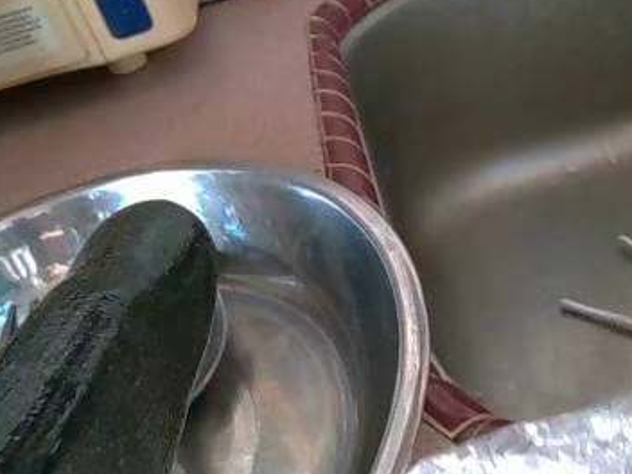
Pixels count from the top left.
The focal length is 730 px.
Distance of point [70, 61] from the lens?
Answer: 32.4 centimeters
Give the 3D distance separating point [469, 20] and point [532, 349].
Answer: 18.6 centimeters
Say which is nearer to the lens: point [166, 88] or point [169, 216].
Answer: point [169, 216]
